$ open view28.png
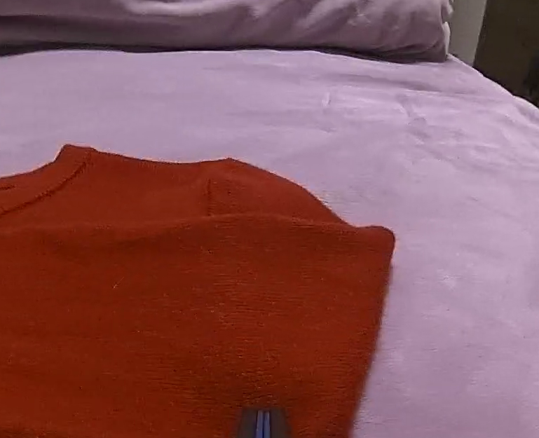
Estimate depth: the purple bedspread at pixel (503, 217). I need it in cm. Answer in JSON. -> {"estimate_cm": 29.3}
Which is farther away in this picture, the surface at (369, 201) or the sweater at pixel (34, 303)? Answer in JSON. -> {"estimate": "surface at (369, 201)"}
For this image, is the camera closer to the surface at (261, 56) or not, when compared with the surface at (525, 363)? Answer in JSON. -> {"estimate": false}
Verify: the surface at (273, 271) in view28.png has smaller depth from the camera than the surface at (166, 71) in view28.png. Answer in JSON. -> {"estimate": true}
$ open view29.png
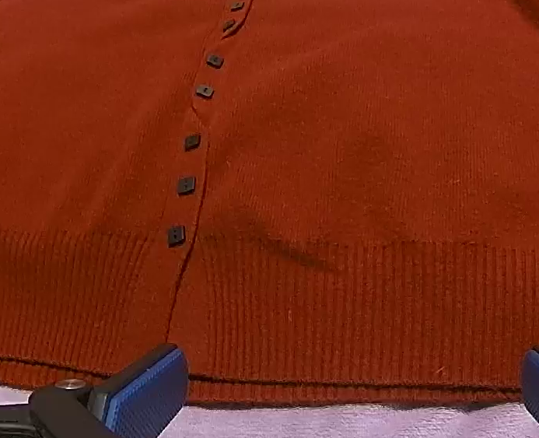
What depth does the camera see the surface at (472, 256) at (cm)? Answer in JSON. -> {"estimate_cm": 24.8}
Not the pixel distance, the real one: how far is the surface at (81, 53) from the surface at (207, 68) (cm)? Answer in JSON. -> {"estimate_cm": 10.4}
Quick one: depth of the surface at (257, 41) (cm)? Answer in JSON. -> {"estimate_cm": 36.7}
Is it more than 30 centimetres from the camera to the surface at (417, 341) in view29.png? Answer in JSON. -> {"estimate": false}
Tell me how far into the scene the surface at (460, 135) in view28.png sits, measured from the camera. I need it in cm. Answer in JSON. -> {"estimate_cm": 41.6}
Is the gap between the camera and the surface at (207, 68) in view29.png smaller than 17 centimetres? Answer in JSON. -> {"estimate": false}
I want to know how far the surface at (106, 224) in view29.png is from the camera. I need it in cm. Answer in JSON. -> {"estimate_cm": 28.8}
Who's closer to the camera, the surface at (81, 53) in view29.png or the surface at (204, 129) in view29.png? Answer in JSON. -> {"estimate": "surface at (204, 129) in view29.png"}
